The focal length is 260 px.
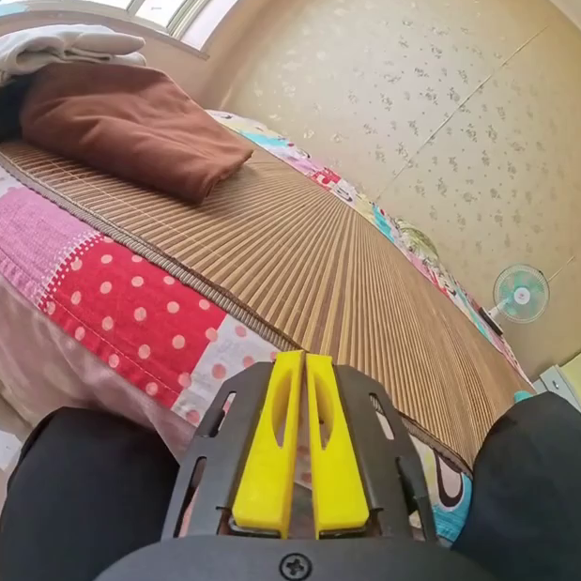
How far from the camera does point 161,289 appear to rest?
0.174 metres

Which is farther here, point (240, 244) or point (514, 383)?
point (514, 383)

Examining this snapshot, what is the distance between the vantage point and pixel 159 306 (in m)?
0.166

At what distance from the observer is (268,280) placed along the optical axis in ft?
0.833

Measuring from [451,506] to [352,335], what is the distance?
0.214 m

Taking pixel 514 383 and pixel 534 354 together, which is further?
pixel 534 354

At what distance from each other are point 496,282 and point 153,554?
1.855m

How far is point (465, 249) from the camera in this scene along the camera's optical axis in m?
1.488

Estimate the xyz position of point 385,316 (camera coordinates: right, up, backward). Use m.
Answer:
(0.135, -0.034, -0.364)

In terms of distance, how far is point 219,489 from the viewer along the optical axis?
0.055 m

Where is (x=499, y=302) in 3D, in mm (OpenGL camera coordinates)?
(1297, 2, -1357)

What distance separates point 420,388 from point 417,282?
0.512 meters

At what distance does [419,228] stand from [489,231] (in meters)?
0.464

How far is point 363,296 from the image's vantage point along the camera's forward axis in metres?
0.369

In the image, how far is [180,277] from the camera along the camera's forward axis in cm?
18.8

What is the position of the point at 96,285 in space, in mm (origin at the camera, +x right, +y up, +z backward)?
(-130, 11, -154)

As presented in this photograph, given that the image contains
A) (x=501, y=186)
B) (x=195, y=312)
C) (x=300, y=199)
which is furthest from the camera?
(x=501, y=186)

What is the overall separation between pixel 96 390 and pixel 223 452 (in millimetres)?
152

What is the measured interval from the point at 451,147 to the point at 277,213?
4.847 ft

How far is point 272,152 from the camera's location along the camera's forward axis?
3.144ft

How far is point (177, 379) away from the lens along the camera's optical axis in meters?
0.152

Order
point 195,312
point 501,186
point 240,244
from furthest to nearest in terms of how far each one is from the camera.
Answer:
point 501,186 → point 240,244 → point 195,312

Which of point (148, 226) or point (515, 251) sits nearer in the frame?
point (148, 226)
